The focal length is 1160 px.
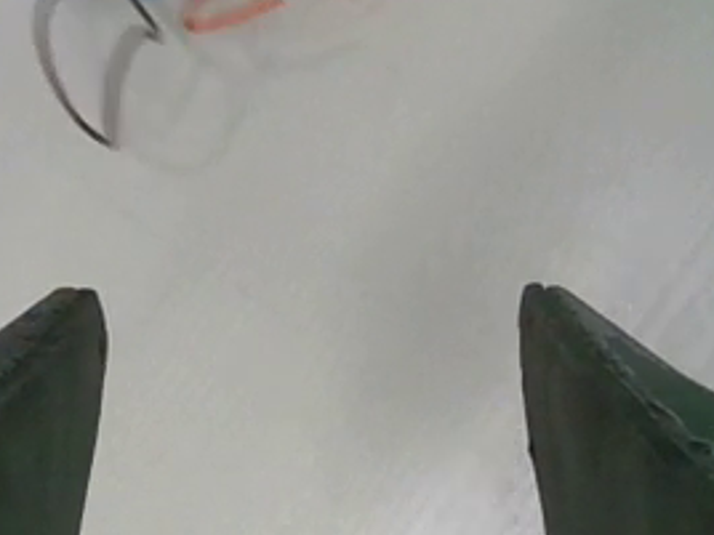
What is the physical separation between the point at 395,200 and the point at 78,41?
106 millimetres

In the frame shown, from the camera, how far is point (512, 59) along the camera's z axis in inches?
9.57

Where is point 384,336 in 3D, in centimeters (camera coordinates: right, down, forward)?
(0.6, 1.4, 24.7)

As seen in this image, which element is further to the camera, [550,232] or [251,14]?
[251,14]

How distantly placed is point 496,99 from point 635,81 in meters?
0.03

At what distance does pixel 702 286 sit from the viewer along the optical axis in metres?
0.22

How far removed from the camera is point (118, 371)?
277mm

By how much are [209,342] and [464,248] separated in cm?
6.5

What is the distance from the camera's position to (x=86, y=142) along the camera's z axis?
29.3 centimetres

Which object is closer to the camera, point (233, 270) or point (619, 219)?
point (619, 219)

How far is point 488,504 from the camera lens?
23.1cm

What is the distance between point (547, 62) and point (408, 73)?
3.2cm

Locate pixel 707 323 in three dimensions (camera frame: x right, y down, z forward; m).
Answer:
(0.065, 0.010, 0.218)

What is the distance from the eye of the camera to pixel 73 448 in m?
0.13

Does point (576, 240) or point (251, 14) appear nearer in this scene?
point (576, 240)

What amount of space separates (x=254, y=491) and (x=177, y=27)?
116 millimetres

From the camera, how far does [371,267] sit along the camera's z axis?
9.87 inches

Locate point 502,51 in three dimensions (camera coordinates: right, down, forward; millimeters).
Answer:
(31, -46, 245)

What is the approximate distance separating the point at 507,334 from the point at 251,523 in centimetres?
7.0

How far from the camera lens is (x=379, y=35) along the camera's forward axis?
0.849ft

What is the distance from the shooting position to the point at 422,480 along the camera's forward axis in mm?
238
